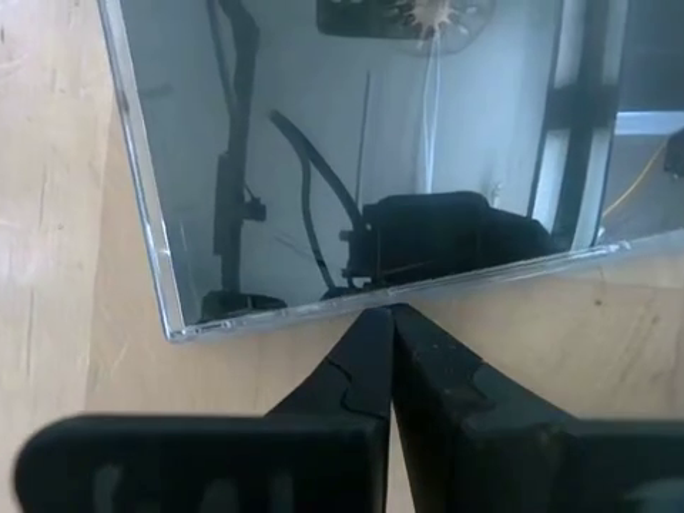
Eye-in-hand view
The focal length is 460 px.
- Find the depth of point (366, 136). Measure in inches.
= 4.6
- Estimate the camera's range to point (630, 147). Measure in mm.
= 114
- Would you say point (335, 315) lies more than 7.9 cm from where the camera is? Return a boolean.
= True
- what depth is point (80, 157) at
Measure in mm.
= 109
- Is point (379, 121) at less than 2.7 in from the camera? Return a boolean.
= False
